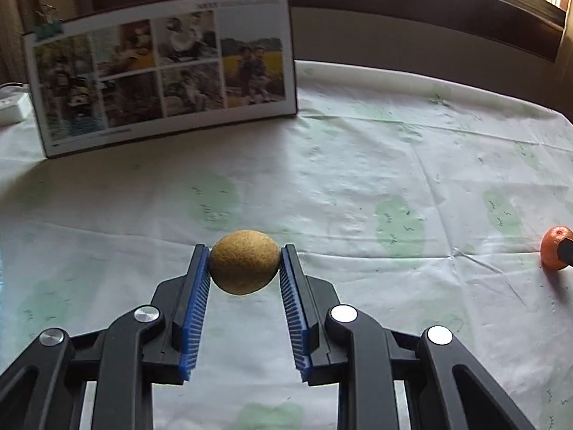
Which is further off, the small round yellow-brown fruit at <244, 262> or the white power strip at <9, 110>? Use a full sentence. Between the white power strip at <9, 110> and the small round yellow-brown fruit at <244, 262>, the one that lies farther from the camera is the white power strip.
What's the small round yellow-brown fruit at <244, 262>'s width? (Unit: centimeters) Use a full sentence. Width-wise, the small round yellow-brown fruit at <244, 262> comes in at 2.5 cm.
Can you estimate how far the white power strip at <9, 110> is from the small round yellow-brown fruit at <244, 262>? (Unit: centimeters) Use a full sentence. A string stretched from the small round yellow-brown fruit at <244, 262> to the white power strip at <9, 110> would measure 45.7 cm.
